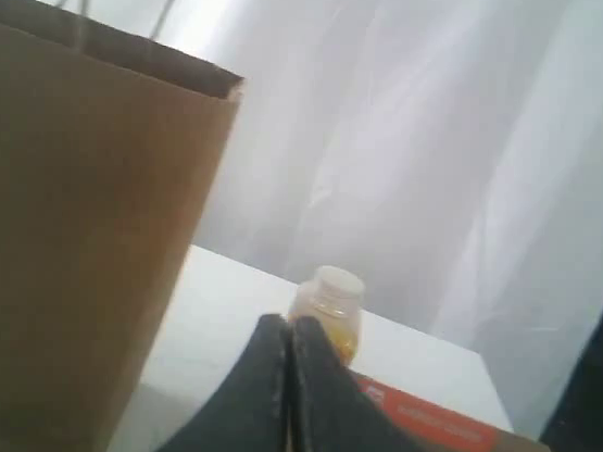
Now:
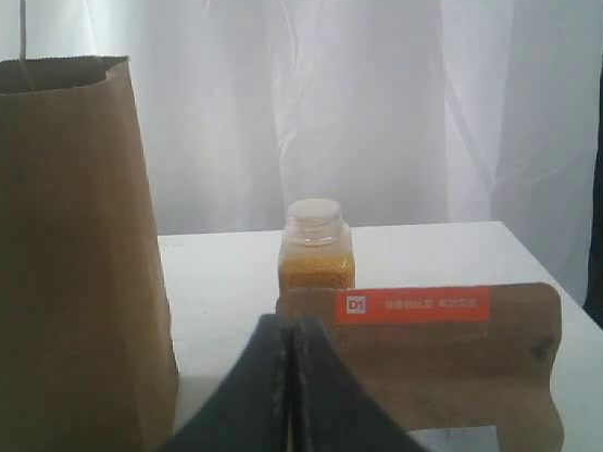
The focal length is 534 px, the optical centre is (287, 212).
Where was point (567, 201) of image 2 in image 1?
[546, 362]
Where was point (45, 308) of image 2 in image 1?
[86, 275]
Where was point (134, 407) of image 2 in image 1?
[113, 398]
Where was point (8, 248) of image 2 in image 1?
[85, 211]
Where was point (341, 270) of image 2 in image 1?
[344, 347]
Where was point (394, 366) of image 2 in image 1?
out of view
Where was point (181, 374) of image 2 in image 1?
[143, 380]
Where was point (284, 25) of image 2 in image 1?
[359, 96]
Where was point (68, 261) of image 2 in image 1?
[129, 243]
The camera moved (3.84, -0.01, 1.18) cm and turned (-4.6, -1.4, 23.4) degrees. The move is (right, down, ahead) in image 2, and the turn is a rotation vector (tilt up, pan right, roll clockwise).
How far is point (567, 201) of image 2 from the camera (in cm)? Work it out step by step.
Same point in image 1: (546, 362)
Lens distortion: small
Without the rotation = (546, 362) rotated by (4.6, 1.4, -23.4) degrees = (589, 202)
Shift in x = 589 - 567 = 22 px
Pixels from centre = 589 - 287 = 302 px
Depth = (focal length * move right - pixels from centre * move ahead) / shift = (534 * 3.84 - 302 * 1.18) / 22 = (2050.56 - 356.36) / 22 = 1694.2 / 22 = 77.0 cm
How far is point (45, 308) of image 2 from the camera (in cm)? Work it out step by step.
Same point in image 1: (86, 275)
Lens distortion: small
Without the rotation = (86, 275) rotated by (4.6, 1.4, -23.4) degrees = (135, 303)
Shift in x = 135 - 45 = 90 px
Pixels from centre = 135 - 287 = -152 px
Depth = (focal length * move right - pixels from centre * move ahead) / shift = (534 * 3.84 - (-152) * 1.18) / 90 = (2050.56 - (-179.36)) / 90 = 2229.92 / 90 = 24.8 cm
